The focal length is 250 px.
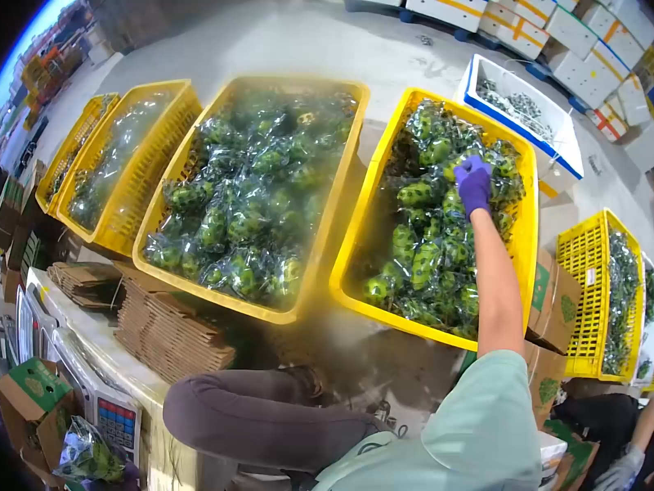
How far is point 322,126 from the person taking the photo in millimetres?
602

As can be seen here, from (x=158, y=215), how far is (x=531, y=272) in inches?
32.74

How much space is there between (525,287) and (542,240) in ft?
3.410

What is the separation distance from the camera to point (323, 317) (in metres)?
0.648

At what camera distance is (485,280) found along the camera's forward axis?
311mm

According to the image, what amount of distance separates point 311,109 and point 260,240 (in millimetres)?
383

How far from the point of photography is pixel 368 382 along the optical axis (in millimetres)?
629

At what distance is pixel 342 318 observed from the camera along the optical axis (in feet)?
2.158

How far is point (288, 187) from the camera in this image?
1.701 feet

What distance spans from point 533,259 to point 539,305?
223 millimetres

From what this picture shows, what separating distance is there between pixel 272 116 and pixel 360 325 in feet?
1.946

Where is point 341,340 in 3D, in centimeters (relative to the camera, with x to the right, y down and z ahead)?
(3.6, 25.5, 64.0)

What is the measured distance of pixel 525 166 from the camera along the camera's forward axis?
51.7cm

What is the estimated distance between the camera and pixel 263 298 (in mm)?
490

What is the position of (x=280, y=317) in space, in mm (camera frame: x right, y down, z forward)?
(-78, 117, 396)

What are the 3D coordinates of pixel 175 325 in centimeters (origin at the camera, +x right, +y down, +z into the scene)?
(-32.8, 16.8, 45.0)

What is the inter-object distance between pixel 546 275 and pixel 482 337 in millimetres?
517

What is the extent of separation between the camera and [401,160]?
2.136 feet
